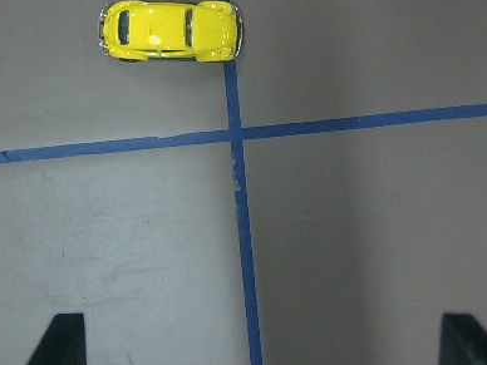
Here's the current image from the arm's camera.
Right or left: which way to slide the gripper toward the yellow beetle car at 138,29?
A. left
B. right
A.
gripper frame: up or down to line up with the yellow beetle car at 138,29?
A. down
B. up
B.
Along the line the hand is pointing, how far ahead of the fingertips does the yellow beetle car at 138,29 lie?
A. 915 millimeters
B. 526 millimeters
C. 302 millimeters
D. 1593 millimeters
C.
